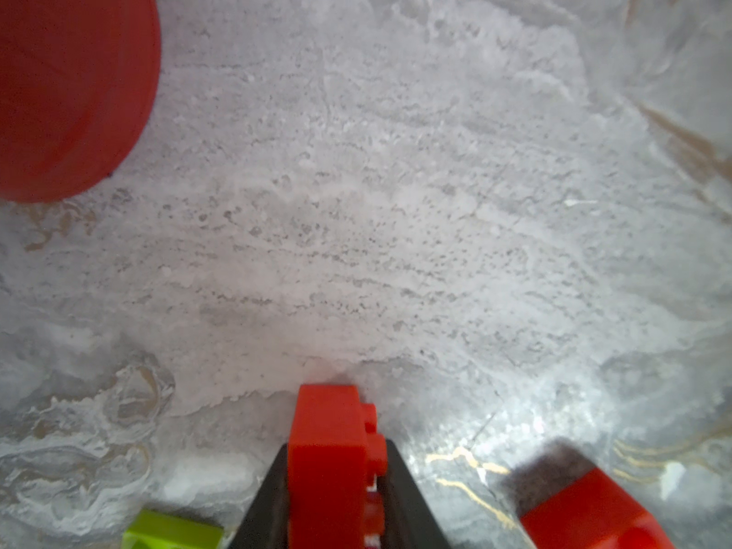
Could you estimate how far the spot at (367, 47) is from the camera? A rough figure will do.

The depth is 9 centimetres.

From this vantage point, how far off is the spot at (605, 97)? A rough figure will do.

About 10 centimetres from the camera.

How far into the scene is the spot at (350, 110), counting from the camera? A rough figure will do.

10 centimetres, roughly.

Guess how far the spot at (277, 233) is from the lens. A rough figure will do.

The camera is 10 centimetres from the spot at (277, 233).

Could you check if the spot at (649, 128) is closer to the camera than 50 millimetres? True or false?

false

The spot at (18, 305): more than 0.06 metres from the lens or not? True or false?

true

